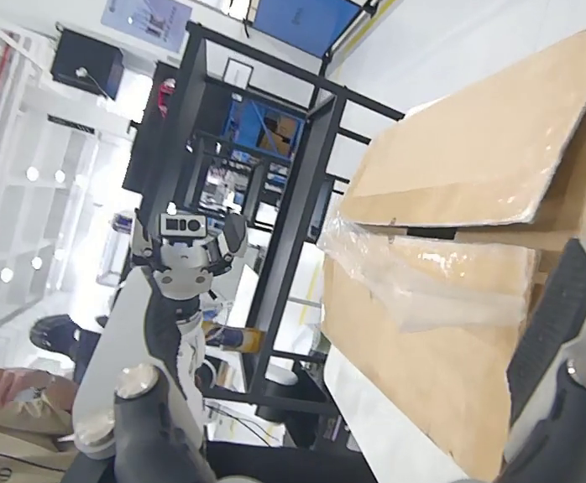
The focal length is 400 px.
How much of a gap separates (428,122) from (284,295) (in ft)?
2.234

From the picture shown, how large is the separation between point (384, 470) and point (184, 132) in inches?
33.03

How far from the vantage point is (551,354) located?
0.246 ft

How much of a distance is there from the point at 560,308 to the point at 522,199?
0.119 meters

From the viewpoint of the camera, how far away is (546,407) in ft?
0.225

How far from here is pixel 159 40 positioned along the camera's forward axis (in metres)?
3.475

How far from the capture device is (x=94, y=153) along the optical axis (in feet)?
17.321

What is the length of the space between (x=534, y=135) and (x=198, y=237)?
480mm

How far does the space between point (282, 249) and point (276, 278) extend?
0.259 ft

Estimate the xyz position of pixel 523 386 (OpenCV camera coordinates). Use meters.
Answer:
(0.047, 0.031, 0.078)

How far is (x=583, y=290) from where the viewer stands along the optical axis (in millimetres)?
77

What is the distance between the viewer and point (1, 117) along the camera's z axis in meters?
4.515

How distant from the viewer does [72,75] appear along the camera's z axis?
3.553 metres

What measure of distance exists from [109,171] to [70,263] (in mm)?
1259

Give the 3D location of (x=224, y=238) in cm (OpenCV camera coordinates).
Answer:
(-8.5, 0.3, 52.3)

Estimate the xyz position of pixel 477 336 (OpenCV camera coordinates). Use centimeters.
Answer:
(9.3, 5.3, 20.0)

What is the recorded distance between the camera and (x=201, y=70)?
3.336 feet

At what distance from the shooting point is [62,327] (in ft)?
6.013
